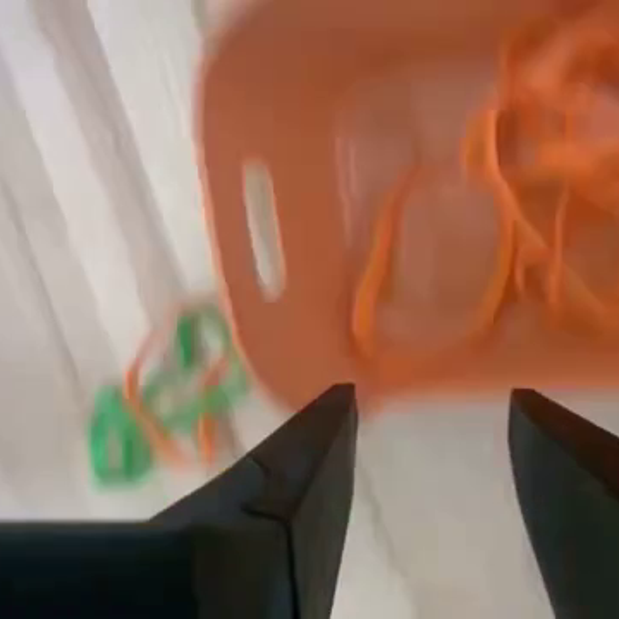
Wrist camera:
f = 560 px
### need to line up on the orange basket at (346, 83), how much each way
a. right 0.022 m, up 0.061 m
b. left 0.022 m, down 0.061 m
c. right 0.022 m, down 0.061 m
d. left 0.022 m, up 0.061 m
d

